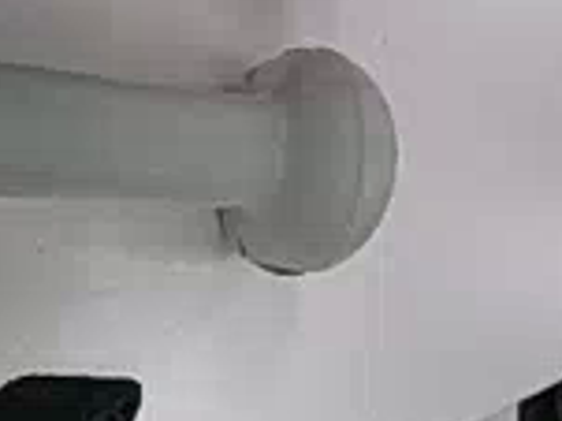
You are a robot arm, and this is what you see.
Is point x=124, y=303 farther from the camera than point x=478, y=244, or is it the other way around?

Point x=478, y=244 is further away.

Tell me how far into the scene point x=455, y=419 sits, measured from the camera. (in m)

Roughly 0.393 m from the viewpoint.

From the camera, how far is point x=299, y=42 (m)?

0.308 m, roughly.

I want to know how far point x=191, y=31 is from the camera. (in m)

About 0.273 m from the camera.

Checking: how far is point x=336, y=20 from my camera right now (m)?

Around 0.323 m.

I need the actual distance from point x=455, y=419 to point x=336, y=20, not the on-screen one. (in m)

About 0.201 m, straight-line.

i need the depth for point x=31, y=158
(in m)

Close to 0.170 m.

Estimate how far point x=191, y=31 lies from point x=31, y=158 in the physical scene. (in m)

Somewhere around 0.115 m.

